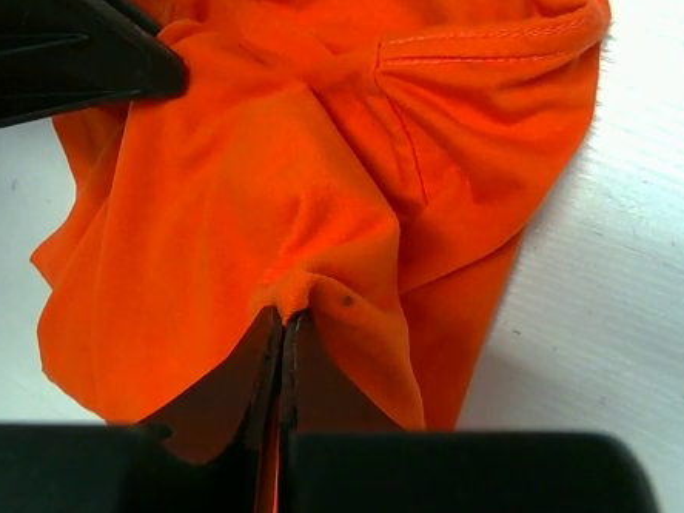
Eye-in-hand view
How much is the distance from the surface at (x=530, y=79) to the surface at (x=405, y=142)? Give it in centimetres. 4.4 cm
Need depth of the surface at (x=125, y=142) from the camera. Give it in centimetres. 22.3 cm
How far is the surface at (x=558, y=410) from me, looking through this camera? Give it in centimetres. 21.8 cm
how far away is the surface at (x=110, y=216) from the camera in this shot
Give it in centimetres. 22.5 cm
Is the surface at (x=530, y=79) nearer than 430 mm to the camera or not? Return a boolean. true
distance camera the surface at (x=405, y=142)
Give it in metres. 0.206 m
